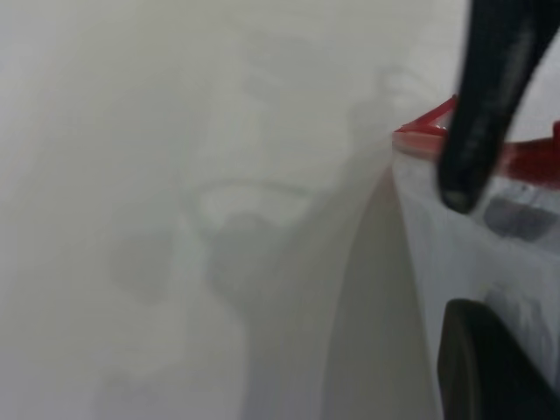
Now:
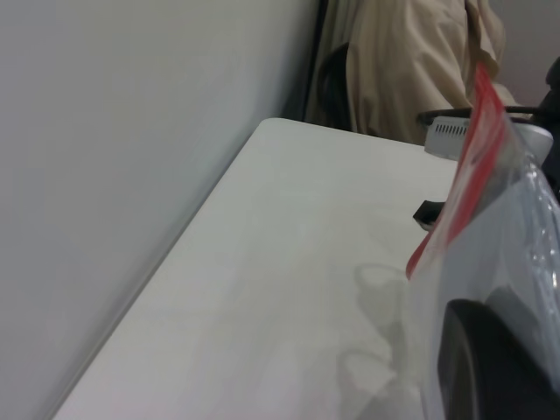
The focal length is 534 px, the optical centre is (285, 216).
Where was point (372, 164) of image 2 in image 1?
out of view
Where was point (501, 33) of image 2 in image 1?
out of view
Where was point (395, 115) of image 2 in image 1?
out of view
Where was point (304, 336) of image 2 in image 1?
[97, 152]
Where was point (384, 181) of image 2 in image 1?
out of view
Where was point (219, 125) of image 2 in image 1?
out of view
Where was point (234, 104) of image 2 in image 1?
out of view
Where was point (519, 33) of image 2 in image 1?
out of view
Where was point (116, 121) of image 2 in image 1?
out of view
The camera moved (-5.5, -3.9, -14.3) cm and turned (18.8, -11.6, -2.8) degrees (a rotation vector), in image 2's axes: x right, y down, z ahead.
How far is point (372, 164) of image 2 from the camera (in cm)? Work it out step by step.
Match in image 1: out of view, so can't triangulate
Depth ≈ 70.1 cm
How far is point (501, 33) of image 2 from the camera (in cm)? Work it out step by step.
Match in image 1: out of view, so can't triangulate
Depth ≈ 100.7 cm
